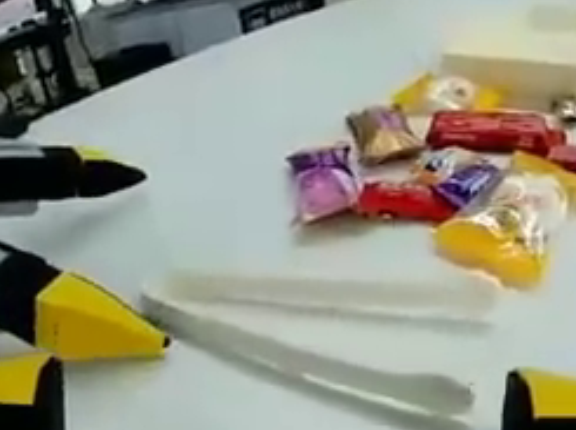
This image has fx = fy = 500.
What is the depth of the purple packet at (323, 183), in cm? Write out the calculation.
Real size ~ 3.2 cm
Edge pixels: (294, 188), (357, 178)
Size in the image = sqrt((357 - 294)**2 + (188 - 178)**2) = 64 px
Distance from the camera = focal length * real size / size in the image = 500 * 3.2 / 64 = 25.0 cm
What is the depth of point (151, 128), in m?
0.455
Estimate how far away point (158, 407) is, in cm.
15.2
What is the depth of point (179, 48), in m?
2.602
